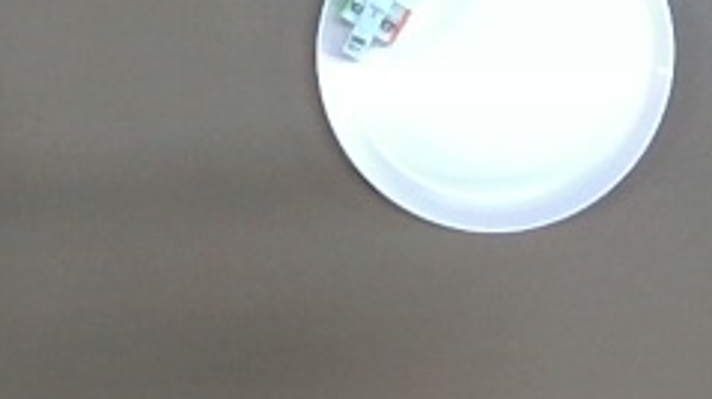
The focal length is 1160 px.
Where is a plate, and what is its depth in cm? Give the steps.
Position in the image: (513, 96)
Endpoints: (317, 53), (671, 53)
Size in pixels = 671 - 317 = 354 px
Physical size ~ 18.4 cm
Distance = focal length * physical size / size in pixels = 1160 * 18.4 / 354 = 60.3 cm
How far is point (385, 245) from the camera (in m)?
0.628
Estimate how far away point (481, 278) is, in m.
0.629
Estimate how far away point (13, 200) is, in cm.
63.0
